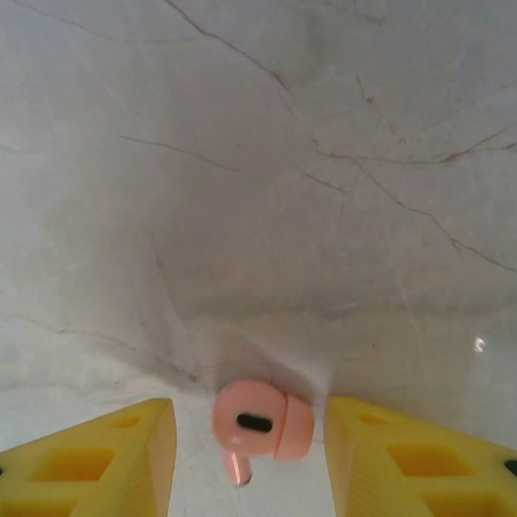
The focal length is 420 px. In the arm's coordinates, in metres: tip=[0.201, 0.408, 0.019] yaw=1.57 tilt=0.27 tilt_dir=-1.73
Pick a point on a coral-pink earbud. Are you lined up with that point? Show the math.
Coral-pink earbud: at (260, 420)
Spot straight below the gripper: (248, 419)
Gap right in the picture ≈ 0.003 m
Gap up in the picture ≈ 0.005 m
Picture right, in the arm's axes = (cos(yaw), sin(yaw)) = (cos(1.57), sin(1.57)) = (0.001, 1.000)
Picture up, in the arm's axes = (-sin(yaw), cos(yaw)) = (-1.000, 0.001)
Move = gap right * picture right + gap up * picture up = 0.003 * (0.001, 1.000) + 0.005 * (-1.000, 0.001) = (-0.005, 0.003) m
Goal = tip + move = (0.201, 0.408) + (-0.005, 0.003) = (0.196, 0.411) m
Distance to move = sqrt((-0.005)^2 + 0.003^2) = 0.006 m
Lined up (within 0.02 m)? 0.006 < 0.02, so yes
